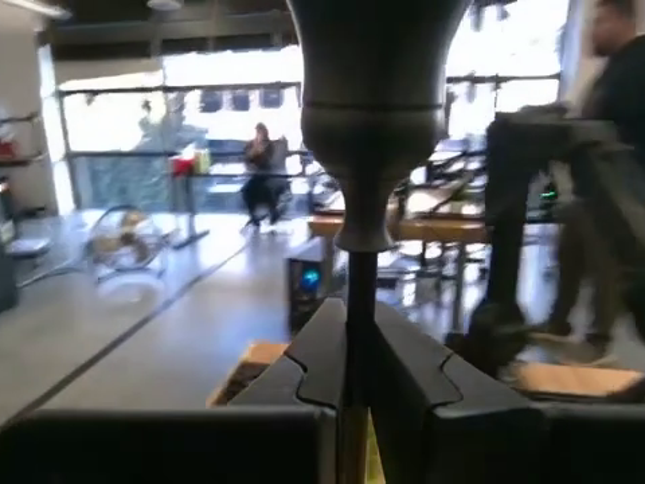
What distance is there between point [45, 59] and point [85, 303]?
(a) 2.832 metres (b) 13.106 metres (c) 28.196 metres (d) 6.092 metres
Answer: a
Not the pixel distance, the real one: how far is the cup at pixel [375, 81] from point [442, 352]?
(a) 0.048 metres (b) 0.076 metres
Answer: a
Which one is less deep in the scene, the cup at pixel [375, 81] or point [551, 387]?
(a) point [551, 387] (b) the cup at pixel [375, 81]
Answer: b
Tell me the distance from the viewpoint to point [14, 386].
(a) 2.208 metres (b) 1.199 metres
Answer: a
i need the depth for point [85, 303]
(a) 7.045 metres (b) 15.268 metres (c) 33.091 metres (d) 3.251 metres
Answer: d
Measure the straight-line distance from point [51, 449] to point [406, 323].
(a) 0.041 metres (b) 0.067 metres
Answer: b
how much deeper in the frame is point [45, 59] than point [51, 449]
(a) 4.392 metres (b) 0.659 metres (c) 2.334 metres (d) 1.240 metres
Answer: a
